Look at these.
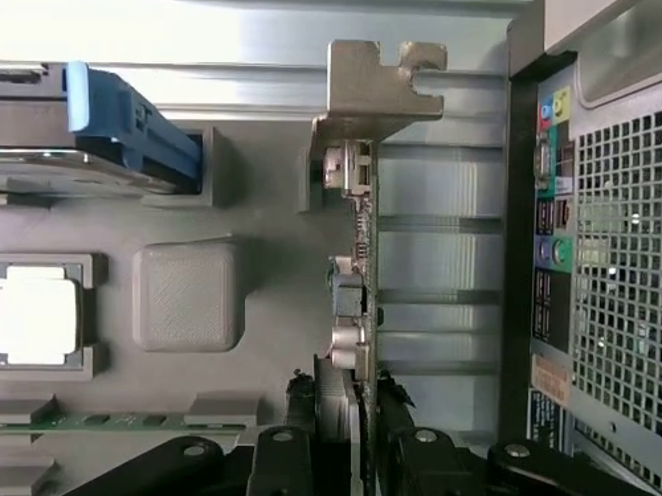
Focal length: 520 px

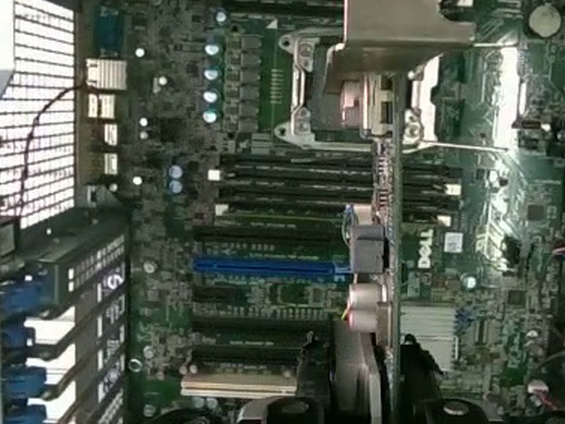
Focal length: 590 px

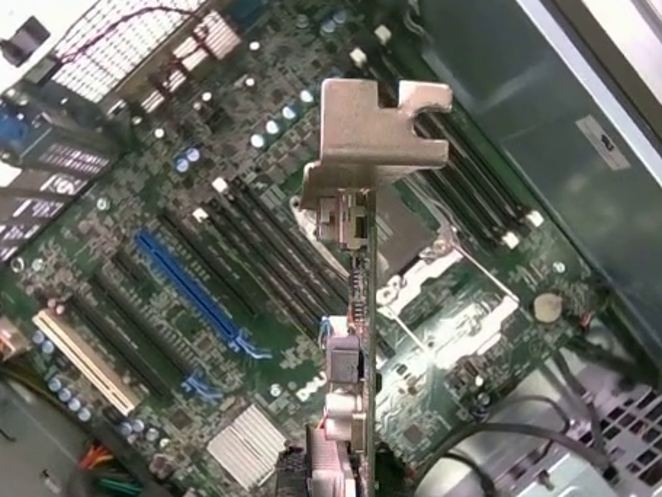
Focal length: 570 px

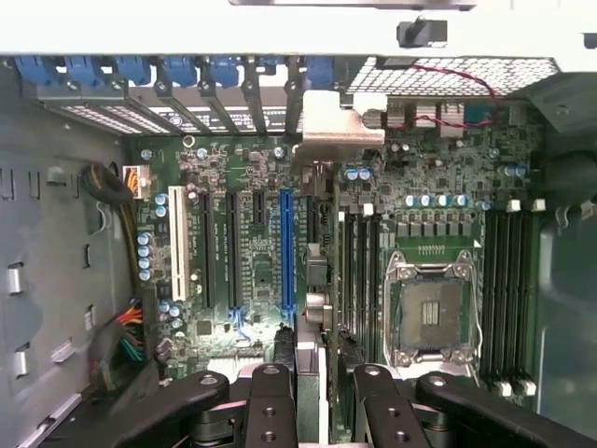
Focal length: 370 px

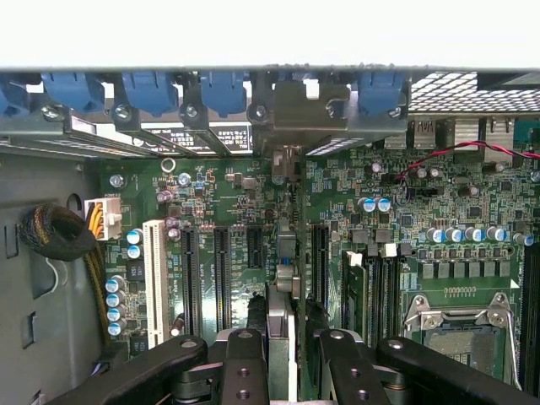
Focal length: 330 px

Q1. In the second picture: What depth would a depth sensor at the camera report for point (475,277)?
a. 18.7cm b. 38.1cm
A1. b

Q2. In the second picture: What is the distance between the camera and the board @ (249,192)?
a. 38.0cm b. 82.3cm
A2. a

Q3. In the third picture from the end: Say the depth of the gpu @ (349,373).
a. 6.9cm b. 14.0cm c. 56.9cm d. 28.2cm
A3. b

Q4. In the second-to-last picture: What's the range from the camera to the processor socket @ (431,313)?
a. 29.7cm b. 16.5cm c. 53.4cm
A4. a

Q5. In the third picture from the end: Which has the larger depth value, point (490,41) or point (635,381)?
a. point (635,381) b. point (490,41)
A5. a

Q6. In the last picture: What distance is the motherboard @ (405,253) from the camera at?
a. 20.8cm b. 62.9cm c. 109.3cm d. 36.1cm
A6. a

